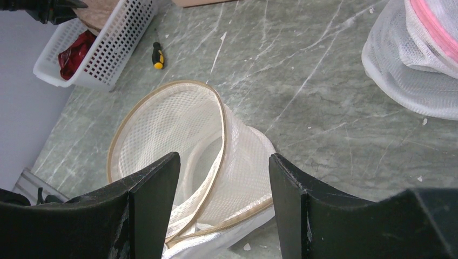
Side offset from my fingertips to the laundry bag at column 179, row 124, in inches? 3 to the left
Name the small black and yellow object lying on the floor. a small screwdriver
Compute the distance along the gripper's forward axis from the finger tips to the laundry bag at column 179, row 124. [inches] 5
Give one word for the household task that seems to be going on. laundry
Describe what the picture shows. A dark two-fingered gripper is over an open white mesh hamper on a grey marbled floor, with a white plastic basket, a small black and yellow tool and another white mesh item with a pink edge nearby.
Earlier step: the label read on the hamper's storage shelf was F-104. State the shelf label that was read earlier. F-104
